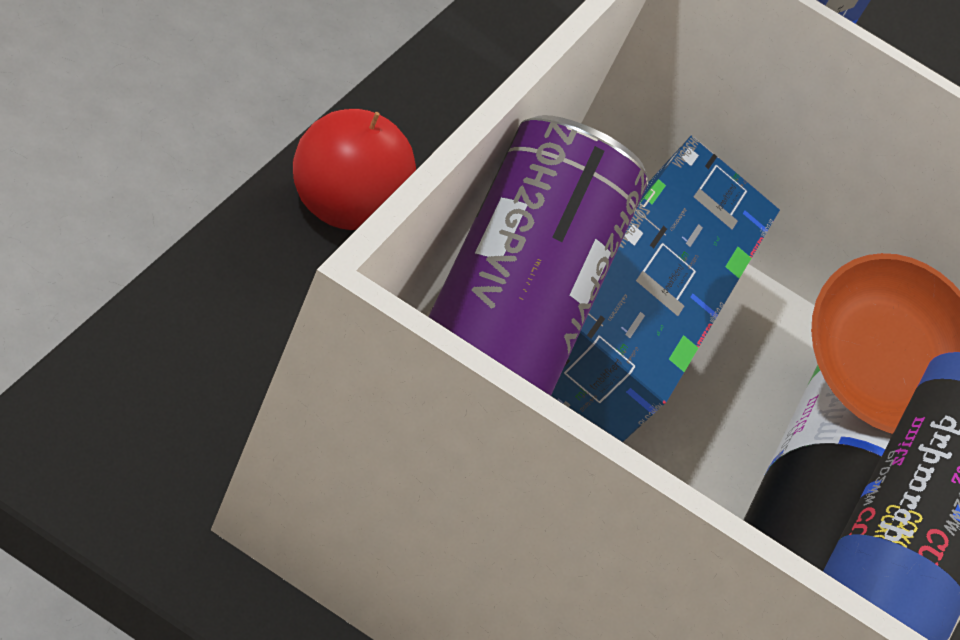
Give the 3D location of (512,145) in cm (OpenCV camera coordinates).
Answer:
(1.5, -8.1, 71.9)

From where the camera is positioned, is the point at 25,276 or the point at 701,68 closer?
the point at 701,68

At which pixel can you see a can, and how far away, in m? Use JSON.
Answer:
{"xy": [541, 246], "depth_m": 0.689}

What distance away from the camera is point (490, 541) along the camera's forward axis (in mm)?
617

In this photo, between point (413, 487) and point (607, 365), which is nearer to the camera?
point (413, 487)

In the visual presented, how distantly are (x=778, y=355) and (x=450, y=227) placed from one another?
0.270 m

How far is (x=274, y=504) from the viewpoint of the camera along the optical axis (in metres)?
0.663

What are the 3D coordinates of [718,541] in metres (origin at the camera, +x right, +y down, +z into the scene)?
(0.087, 0.080, 0.565)

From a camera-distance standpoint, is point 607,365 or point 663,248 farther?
point 663,248

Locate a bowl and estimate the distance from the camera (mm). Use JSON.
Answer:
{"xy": [883, 332], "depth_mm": 786}

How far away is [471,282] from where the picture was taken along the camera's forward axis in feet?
2.271

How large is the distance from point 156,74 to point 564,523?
1.658 m

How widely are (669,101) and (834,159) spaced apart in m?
0.103

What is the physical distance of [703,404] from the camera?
2.824ft

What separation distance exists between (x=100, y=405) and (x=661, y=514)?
0.932 ft

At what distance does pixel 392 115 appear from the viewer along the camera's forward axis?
3.090ft

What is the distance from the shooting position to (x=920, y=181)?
0.885 metres

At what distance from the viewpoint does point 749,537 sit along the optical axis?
56.5cm

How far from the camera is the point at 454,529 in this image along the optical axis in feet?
2.042
